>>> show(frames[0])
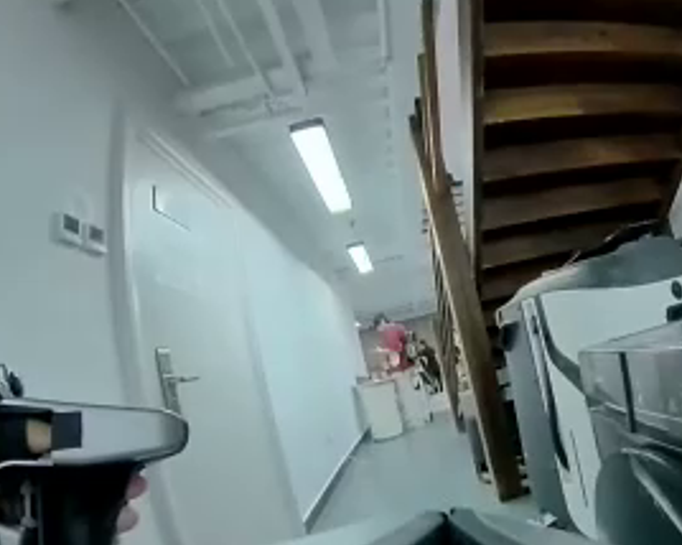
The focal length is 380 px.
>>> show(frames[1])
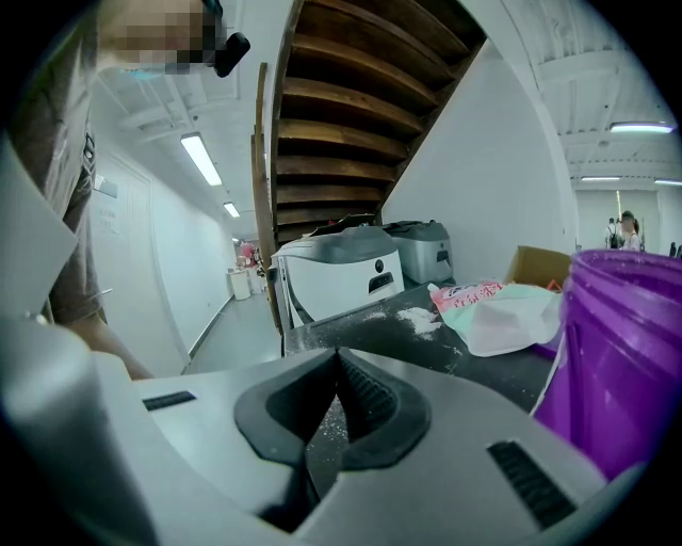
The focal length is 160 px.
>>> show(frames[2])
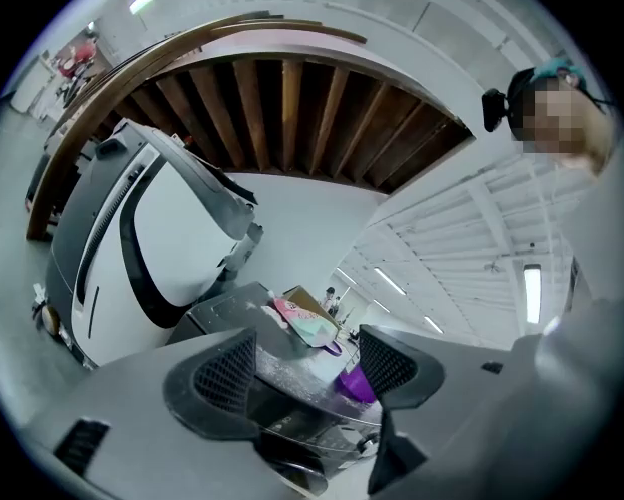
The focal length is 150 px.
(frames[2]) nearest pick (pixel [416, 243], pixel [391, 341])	Pixel [391, 341]
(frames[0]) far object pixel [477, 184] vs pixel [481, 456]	Pixel [481, 456]
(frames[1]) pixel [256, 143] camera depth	110 cm
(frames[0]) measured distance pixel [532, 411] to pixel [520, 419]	13 cm
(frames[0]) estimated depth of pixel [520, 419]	121 cm
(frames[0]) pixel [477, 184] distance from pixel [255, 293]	161 cm
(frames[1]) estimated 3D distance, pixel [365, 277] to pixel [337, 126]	113 cm
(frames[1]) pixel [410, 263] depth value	102 cm
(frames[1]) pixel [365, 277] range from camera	59 cm
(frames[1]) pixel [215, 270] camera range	300 cm
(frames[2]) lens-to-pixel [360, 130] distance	94 cm
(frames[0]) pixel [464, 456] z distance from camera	274 cm
